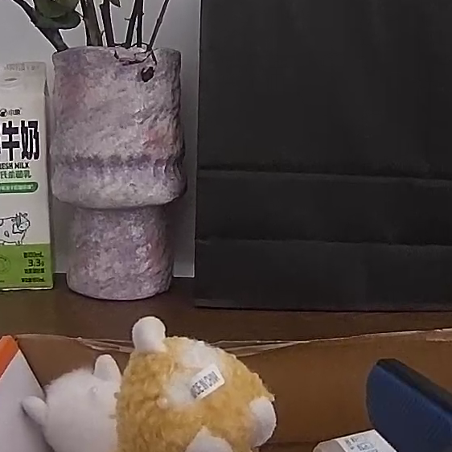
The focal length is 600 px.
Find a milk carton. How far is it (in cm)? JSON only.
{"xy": [14, 176], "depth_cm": 59.0}
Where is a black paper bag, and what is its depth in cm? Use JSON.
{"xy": [331, 128], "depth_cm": 53.0}
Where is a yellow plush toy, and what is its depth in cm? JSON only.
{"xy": [189, 443], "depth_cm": 19.2}
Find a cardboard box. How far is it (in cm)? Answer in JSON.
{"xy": [343, 361], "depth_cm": 30.7}
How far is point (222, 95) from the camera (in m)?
0.539
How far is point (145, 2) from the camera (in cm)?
60.9
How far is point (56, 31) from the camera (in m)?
0.547
